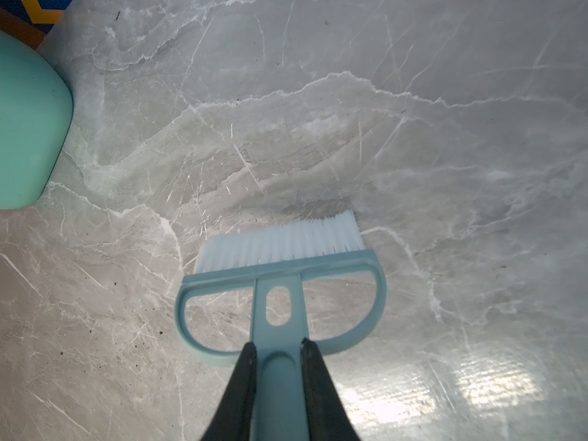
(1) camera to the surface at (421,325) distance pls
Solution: 155 millimeters
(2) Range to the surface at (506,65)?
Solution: 144 millimeters
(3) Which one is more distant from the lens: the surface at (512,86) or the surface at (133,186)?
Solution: The surface at (133,186)
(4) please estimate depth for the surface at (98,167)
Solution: 271 millimeters
